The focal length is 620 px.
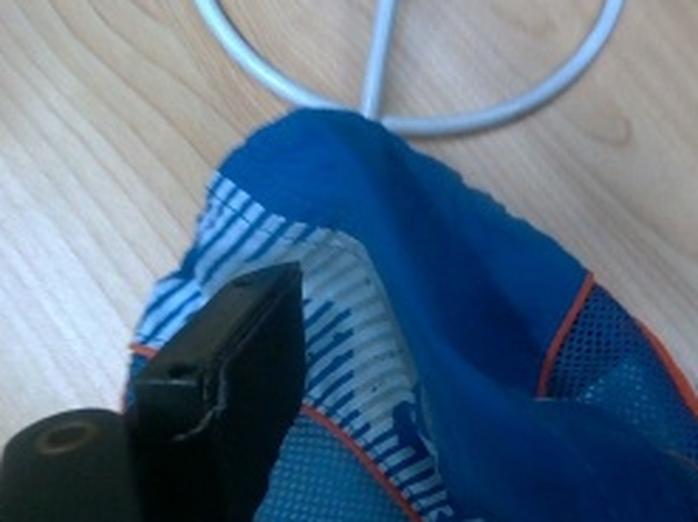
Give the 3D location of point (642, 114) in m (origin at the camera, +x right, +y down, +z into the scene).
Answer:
(0.091, -0.046, 0.180)

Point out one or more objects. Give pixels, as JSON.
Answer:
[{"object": "blue mesh cap", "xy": [467, 407]}]

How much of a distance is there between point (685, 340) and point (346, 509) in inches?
4.42

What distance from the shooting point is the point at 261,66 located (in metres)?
0.184

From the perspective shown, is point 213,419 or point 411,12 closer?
point 213,419

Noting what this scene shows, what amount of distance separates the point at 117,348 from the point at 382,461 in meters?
0.086

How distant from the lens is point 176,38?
0.190 meters

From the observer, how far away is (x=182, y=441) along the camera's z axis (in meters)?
0.069

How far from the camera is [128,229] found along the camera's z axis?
0.180 m

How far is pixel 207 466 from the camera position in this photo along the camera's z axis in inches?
2.75

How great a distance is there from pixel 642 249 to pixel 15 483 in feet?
0.539

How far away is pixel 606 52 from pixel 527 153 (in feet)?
0.140

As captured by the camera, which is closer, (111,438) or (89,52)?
(111,438)

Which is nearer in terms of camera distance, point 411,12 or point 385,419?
point 385,419

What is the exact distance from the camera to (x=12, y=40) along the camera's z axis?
192 mm

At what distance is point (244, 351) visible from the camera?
0.076 meters

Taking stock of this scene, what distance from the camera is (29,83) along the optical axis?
0.189m

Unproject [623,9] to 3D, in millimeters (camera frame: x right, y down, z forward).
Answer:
(86, -80, 185)
